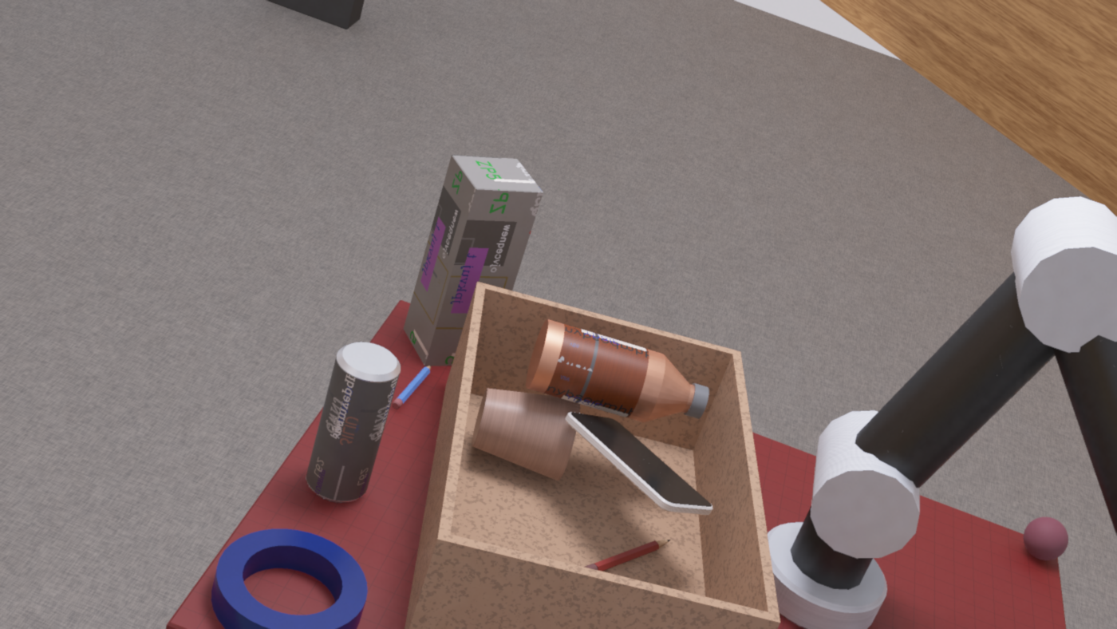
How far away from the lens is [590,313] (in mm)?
1414

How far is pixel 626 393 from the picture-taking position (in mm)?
1322

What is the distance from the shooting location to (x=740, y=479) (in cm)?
128.5

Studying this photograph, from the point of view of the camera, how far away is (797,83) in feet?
16.232

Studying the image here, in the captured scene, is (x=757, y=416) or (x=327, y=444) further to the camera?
(x=757, y=416)

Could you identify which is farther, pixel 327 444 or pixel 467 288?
pixel 467 288

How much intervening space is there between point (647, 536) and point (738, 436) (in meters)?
0.122

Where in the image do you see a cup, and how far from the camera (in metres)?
(526,429), 1.332 metres

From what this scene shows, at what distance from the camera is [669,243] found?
366.8 centimetres

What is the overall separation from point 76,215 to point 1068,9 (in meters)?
3.299

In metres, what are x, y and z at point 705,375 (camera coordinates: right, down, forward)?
(0.141, 0.058, 1.439)

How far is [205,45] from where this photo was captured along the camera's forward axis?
3868mm

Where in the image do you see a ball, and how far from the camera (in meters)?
(1045, 538), 1.476 meters

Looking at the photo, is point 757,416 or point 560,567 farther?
point 757,416

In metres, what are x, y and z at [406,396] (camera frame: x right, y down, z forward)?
(-0.143, 0.077, 1.416)

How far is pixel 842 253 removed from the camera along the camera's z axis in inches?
153.82

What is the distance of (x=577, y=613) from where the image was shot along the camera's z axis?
1107mm

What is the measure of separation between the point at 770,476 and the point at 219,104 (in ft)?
8.006

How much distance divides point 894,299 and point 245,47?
179.4cm
